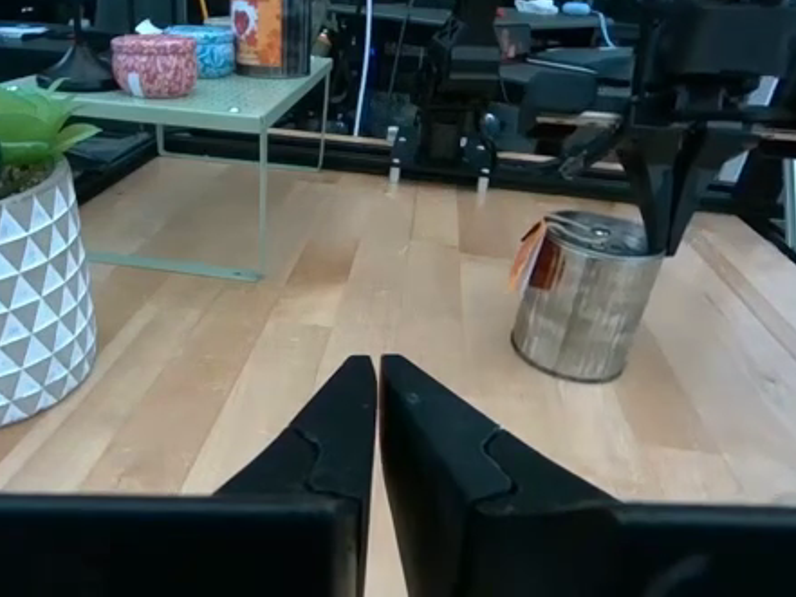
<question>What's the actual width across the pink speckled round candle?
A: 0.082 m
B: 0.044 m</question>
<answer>B</answer>
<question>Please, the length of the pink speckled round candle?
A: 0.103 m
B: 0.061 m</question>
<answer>B</answer>
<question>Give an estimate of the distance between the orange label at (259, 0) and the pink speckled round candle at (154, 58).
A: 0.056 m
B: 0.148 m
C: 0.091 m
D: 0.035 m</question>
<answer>B</answer>
